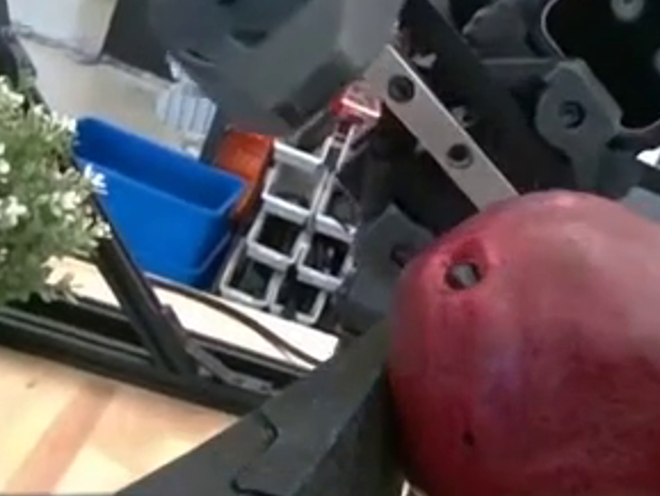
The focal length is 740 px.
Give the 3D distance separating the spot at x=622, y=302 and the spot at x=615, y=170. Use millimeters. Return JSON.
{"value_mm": 117}
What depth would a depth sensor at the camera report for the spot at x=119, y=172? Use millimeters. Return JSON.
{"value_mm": 2501}
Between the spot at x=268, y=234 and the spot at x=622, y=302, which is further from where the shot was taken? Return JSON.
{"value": "spot at x=268, y=234"}
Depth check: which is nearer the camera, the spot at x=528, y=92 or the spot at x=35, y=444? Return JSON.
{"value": "spot at x=528, y=92"}
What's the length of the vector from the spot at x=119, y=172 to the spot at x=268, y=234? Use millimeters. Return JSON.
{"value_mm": 542}
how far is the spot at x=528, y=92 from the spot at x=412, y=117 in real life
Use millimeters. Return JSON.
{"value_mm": 34}
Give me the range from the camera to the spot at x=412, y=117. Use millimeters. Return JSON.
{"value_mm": 167}
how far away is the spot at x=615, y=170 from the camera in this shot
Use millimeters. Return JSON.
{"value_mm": 182}
